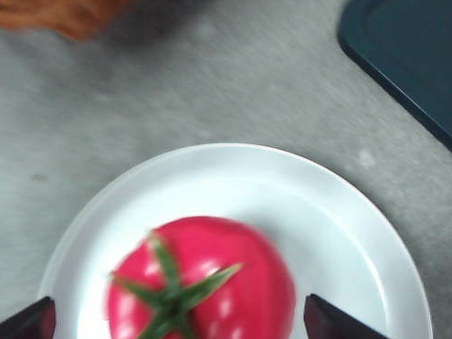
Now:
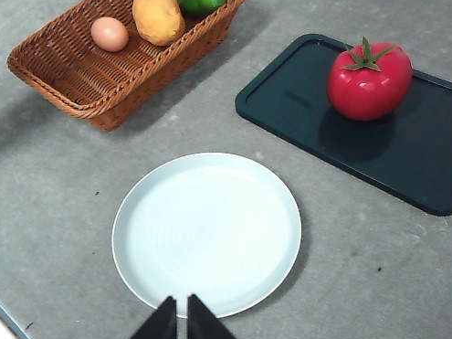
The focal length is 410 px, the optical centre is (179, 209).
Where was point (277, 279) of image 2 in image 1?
out of view
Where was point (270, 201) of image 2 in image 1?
[372, 282]
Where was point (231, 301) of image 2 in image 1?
out of view
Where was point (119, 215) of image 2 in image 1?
[65, 250]
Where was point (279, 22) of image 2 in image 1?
out of view
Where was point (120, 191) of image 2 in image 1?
[83, 182]
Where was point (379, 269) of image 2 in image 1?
out of view
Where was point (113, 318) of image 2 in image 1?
out of view
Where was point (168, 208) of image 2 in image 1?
hidden
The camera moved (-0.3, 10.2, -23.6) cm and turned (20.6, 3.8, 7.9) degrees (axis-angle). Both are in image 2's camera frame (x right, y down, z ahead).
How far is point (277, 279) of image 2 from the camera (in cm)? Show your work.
Same point in image 1: out of view, so can't triangulate
Estimated depth ≈ 36.6 cm
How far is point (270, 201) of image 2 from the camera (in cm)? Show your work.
Same point in image 1: (372, 282)
Lens distortion: small
With the camera's turn undone = (372, 282) rotated by (-20.6, -3.8, -7.9) degrees = (381, 416)
Shift in y = 416 - 201 = 215 px
Pixels from centre = 416 - 209 = 207 px
Depth = (focal length · move down - pixels from centre · move ahead) / shift = (410 · 10.2 - 207 · (-23.6)) / 215 = (4182 - (-4885.2)) / 215 = 9067.2 / 215 = 42.2 cm
